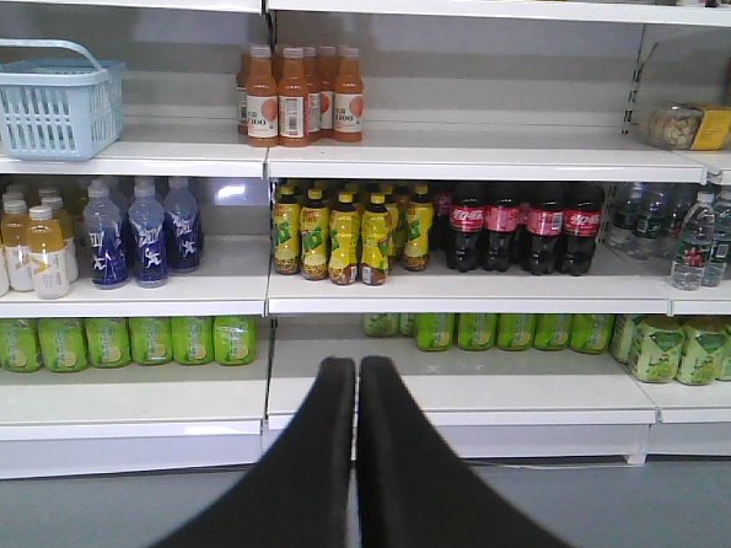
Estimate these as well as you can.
Operator: Give me the depth of the surface at <58, 194>. Write numbers in words.
Robot: One hundred twenty-five centimetres
Operator: Give me the range from the camera to the surface at <265, 247>. Write numbers in words.
Robot: One hundred fifty-two centimetres
Operator: Taking 60 centimetres as the threshold, is the surface at <637, 324> beyond it from the camera? True or false?
Robot: True
Operator: How much further away from here is the surface at <74, 388> than the surface at <275, 168>? Write numbers in words.
Robot: Twenty-two centimetres
Operator: I need to know: is the surface at <662, 530> over 200 centimetres from the camera? True or false?
Robot: False
Operator: I want to know how far the surface at <257, 467> is from the camera. Write numbers in words.
Robot: Eight centimetres
